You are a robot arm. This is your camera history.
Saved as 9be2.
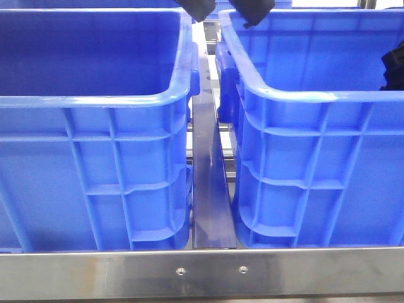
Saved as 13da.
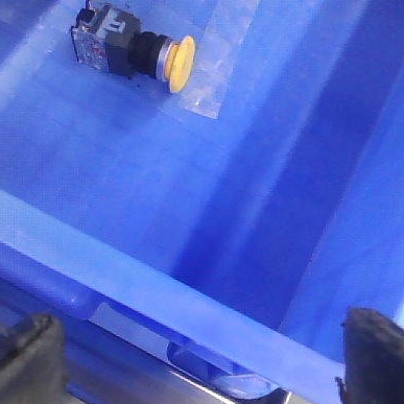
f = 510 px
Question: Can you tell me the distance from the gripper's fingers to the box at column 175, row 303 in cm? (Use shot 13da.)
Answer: 5.1 cm

